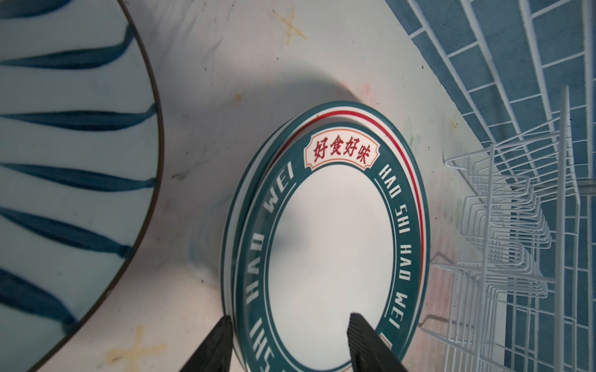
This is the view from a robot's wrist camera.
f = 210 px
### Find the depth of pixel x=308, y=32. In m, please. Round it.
Looks like 0.17m.

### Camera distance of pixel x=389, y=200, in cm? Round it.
Somewhere near 19cm.

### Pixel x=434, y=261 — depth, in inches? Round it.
Looks like 12in.

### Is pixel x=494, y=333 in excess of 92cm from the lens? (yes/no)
No.

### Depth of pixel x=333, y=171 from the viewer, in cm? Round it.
About 15cm from the camera.

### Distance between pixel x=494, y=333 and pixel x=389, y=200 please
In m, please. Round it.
Roughly 0.56m in a straight line.

